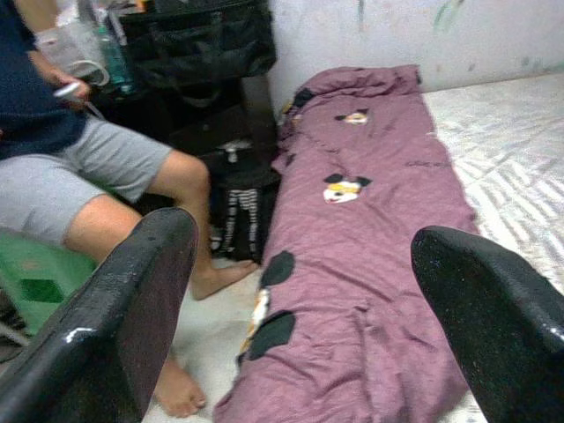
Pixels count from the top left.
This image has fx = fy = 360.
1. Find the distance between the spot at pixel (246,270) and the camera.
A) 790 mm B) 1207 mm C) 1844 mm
B
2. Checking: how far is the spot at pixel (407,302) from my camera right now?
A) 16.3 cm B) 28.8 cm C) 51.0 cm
C
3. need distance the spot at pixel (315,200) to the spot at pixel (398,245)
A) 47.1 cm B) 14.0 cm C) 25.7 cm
C
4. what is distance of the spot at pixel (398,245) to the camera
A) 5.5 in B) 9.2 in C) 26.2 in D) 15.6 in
C
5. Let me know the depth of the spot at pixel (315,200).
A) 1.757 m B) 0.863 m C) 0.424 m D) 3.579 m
B
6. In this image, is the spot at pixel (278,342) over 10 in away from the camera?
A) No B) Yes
B
